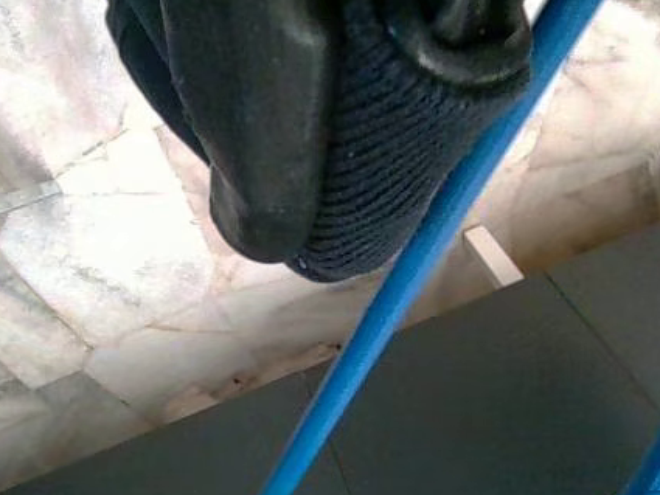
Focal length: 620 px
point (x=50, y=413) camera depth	108.5 centimeters
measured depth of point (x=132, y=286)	96.4 centimeters
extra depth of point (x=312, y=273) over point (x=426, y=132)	2.8 centimeters
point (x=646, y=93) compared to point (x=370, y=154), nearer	point (x=370, y=154)
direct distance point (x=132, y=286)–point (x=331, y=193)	94.9 centimeters
